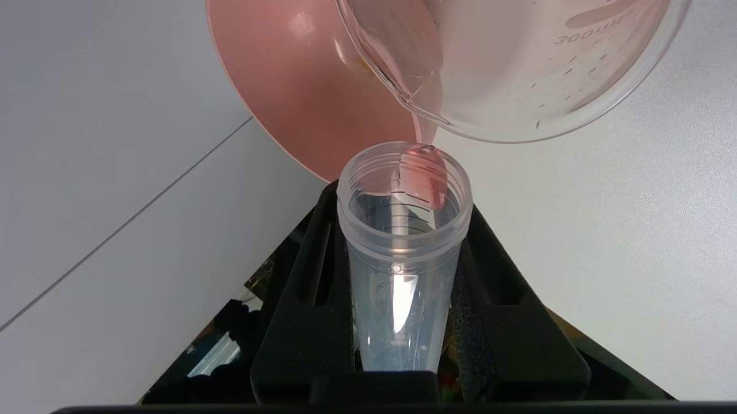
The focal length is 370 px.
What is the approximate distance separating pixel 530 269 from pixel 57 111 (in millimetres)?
381

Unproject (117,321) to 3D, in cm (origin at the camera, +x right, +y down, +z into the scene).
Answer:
(-29.3, 14.0, 43.7)

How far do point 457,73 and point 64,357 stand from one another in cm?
48.3

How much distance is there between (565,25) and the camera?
0.571 ft

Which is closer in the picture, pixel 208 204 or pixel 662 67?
pixel 662 67

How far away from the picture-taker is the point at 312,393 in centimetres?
6.1

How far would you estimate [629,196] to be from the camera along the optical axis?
21.9cm

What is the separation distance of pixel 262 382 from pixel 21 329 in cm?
38.9

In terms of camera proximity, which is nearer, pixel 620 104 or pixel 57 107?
pixel 620 104

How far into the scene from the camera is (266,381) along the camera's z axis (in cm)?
6.3

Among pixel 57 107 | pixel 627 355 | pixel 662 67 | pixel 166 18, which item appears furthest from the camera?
pixel 627 355

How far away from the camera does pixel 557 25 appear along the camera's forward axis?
176 mm

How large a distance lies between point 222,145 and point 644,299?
410 millimetres

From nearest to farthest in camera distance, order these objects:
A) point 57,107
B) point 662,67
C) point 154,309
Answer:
point 662,67 < point 57,107 < point 154,309

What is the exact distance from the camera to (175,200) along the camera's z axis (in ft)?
1.30

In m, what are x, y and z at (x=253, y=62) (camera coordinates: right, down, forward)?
(-0.075, -0.095, 0.248)

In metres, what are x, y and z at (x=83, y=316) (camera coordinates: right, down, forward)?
(-0.289, 0.116, 0.379)

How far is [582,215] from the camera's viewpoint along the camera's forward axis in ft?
0.83

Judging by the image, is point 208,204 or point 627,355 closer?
point 627,355

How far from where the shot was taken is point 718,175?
18.0 cm

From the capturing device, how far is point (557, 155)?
0.23m

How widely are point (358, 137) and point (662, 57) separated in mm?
178

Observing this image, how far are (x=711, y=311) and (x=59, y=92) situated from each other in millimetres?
441
